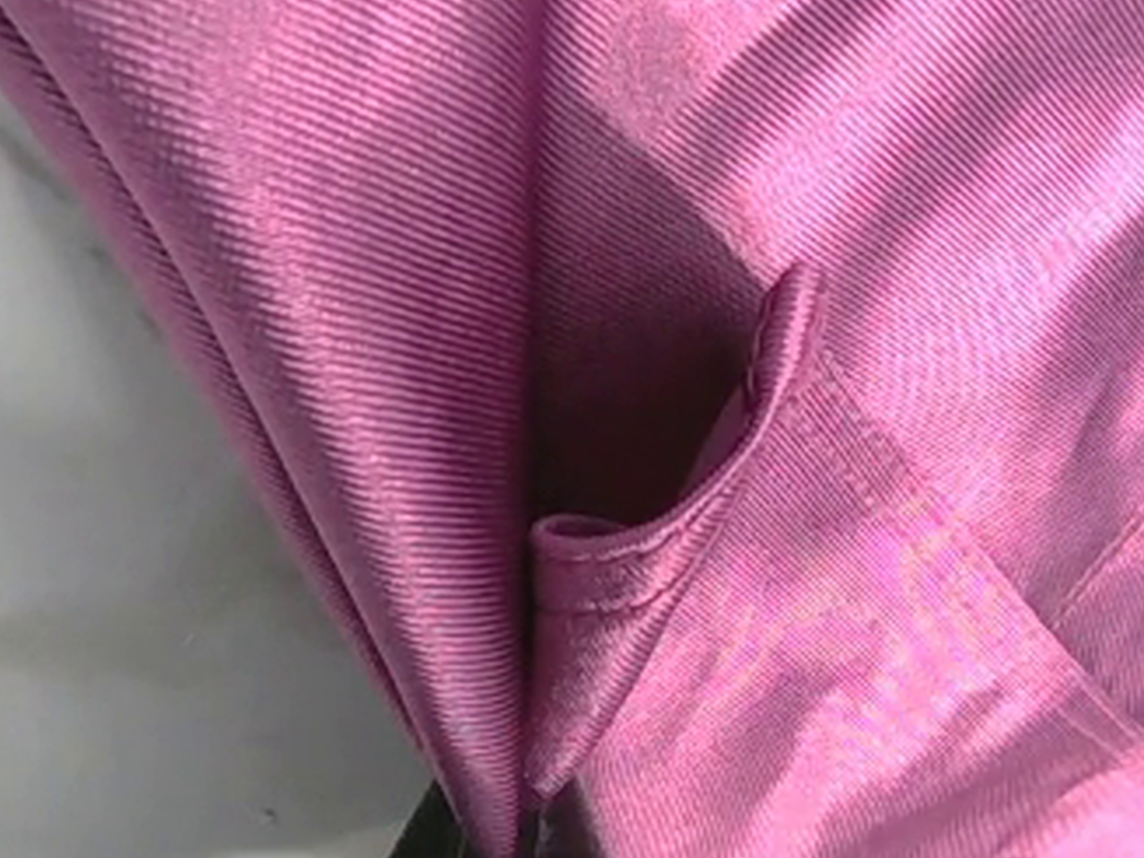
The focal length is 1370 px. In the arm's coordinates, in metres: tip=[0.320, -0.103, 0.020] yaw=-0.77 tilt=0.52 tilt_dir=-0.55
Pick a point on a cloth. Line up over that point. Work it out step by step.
Cloth: at (1128, 187)
Going straight down, the gripper lands at: (490, 760)
Error right in the image ≈ 0.074 m
Error up in the image ≈ 0.053 m
Image right, in the arm's axes = (cos(yaw), sin(yaw)) = (cos(-0.77), sin(-0.77)) = (0.718, -0.696)
Image up, in the arm's axes = (-sin(yaw), cos(yaw)) = (0.696, 0.718)
Move = error right · image right + error up · image up = 0.074 · (0.718, -0.696) + 0.053 · (0.696, 0.718) = (0.090, -0.013) m
Goal = tip + move = (0.320, -0.103) + (0.090, -0.013) = (0.410, -0.116) m
Distance to move = √(0.090² + (-0.013)²) = 0.091 m
Lined up before moving (within 0.02 m)? 0.091 ≥ 0.02, so no
